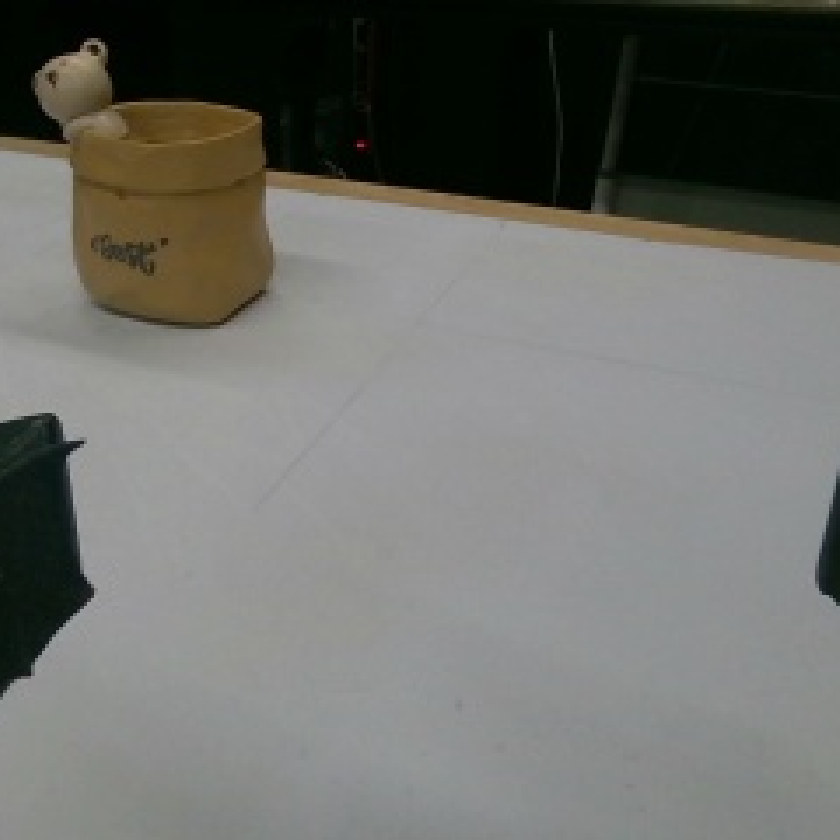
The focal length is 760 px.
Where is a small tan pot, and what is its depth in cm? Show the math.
Pixel: (176, 257)
Opposite edges: (73, 217), (262, 209)
Size in pixels = √((262 − 73)² + (217 − 209)²) = 189 px
Real size ≈ 7.7 cm
Distance = focal length × real size / size in pixels = 760 × 7.7 / 189 = 31.0 cm
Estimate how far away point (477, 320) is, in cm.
33.3
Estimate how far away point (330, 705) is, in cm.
16.8
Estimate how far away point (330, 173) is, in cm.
202.4
